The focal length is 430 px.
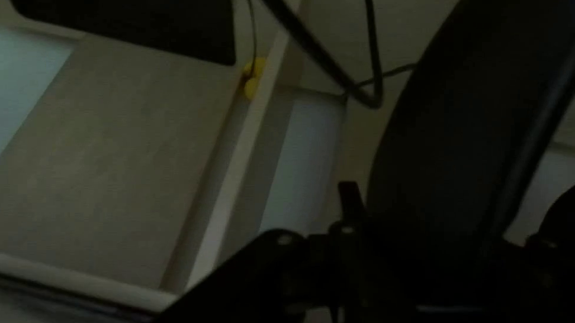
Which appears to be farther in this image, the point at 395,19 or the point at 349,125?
the point at 349,125

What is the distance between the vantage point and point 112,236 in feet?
2.140

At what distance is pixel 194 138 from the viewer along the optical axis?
28.41 inches

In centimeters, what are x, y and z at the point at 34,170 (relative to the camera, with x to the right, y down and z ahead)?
(-39.2, 1.3, 70.2)

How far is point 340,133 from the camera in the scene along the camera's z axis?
0.762 m

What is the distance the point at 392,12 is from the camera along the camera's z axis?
600 mm

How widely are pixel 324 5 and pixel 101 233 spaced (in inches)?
18.28

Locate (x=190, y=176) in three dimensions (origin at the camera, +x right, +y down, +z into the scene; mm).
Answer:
(-151, 24, 692)

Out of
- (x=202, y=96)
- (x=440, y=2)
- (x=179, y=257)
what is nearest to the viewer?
(x=440, y=2)

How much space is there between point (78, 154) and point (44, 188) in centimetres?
6.9

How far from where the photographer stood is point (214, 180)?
699mm

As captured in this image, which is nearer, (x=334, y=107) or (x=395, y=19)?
(x=395, y=19)

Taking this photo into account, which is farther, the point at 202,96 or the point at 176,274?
the point at 202,96

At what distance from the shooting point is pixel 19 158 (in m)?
0.712

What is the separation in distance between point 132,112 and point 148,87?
5.5 cm

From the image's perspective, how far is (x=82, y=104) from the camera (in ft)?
2.473

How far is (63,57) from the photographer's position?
840mm

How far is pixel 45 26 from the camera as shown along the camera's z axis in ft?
2.757

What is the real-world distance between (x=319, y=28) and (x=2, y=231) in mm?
556

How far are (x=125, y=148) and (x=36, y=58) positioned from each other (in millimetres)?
301

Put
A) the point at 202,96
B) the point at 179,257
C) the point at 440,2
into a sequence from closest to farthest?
the point at 440,2
the point at 179,257
the point at 202,96

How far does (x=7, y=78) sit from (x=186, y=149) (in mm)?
387

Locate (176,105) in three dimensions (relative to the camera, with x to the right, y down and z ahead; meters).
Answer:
(-0.187, -0.096, 0.752)
